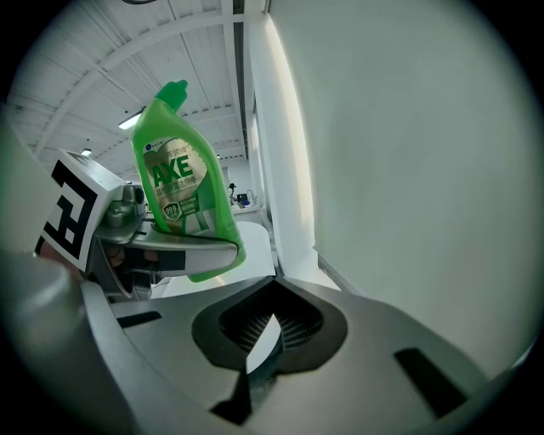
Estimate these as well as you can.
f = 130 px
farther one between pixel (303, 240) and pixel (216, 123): pixel (216, 123)
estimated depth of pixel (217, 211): 0.11 metres
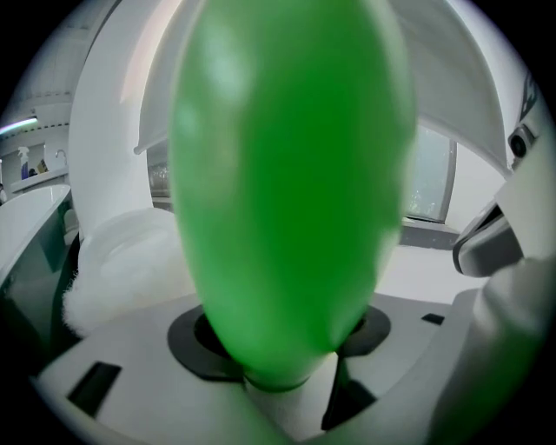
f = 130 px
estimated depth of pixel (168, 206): 0.33 metres
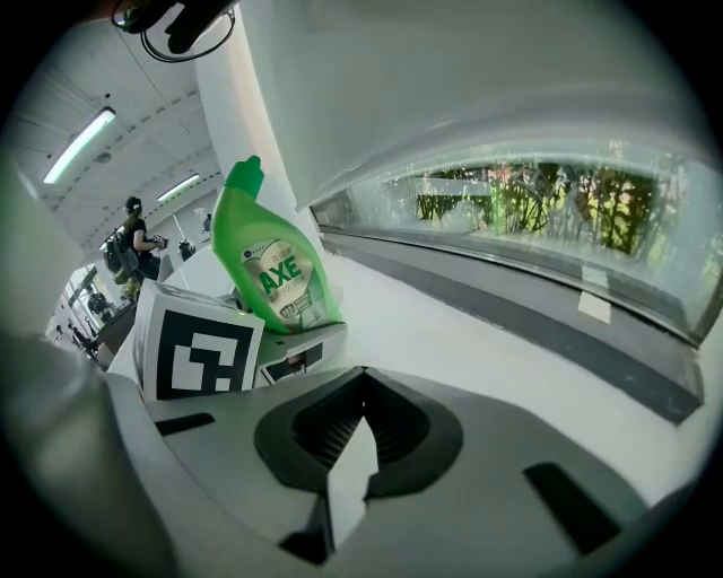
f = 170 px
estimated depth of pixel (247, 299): 0.14 metres
